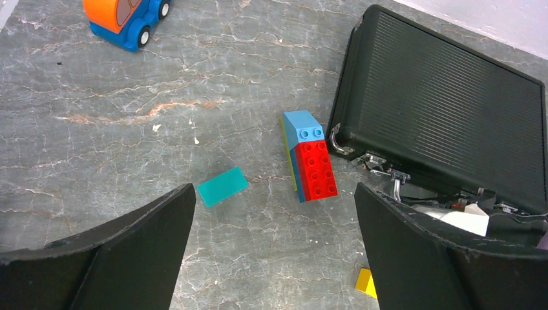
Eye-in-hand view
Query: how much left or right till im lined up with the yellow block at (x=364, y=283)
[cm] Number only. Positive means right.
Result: 10.1
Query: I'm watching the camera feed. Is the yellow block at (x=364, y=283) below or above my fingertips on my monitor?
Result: Below.
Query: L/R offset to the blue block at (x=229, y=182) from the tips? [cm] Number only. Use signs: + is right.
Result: -5.1
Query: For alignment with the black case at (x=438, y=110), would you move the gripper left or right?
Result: right
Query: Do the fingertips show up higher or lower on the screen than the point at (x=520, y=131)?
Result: Lower.
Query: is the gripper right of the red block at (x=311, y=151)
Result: No.
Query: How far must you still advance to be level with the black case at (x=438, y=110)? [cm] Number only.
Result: 18.4
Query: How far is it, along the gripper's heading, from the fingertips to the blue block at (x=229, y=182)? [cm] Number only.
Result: 8.9
